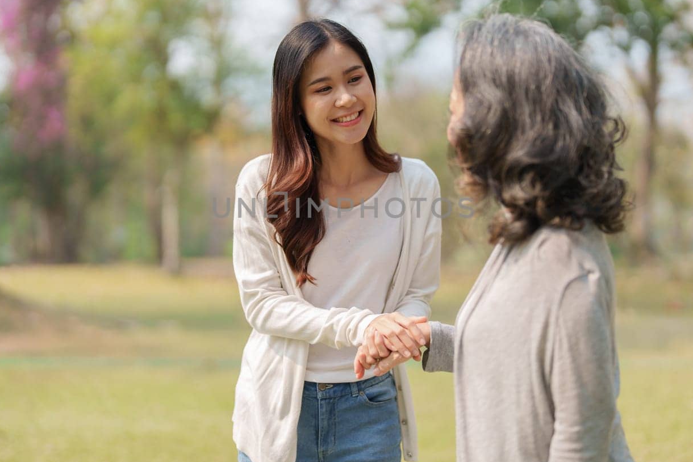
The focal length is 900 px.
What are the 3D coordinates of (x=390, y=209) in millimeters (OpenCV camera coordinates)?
(92, -44, 1871)

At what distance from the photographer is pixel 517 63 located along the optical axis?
1334 millimetres

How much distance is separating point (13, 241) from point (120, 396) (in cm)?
1850

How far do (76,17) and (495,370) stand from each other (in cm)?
1608

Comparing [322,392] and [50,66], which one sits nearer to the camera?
[322,392]

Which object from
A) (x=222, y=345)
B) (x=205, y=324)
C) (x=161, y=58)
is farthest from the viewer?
(x=161, y=58)

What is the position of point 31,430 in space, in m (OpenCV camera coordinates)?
(-1.54, 0.97, 4.41)

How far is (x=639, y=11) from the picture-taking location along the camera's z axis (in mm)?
11119

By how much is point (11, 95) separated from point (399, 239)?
15397mm

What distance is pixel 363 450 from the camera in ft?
5.87

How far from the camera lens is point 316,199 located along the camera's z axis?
1.86 meters

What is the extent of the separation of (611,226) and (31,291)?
1110 centimetres

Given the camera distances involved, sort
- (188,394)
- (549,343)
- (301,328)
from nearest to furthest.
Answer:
1. (549,343)
2. (301,328)
3. (188,394)

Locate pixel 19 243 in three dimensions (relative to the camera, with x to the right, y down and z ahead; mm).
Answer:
(-8126, 316, 22301)

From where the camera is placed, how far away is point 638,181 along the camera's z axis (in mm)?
13517

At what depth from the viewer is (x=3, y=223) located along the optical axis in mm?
22299

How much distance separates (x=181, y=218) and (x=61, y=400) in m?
18.0

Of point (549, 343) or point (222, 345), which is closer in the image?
point (549, 343)

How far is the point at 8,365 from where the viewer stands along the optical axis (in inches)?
235

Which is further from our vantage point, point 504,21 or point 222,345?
point 222,345

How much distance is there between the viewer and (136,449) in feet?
13.4

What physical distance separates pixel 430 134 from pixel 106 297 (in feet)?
20.2

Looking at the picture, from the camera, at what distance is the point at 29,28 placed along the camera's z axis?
15.1 m
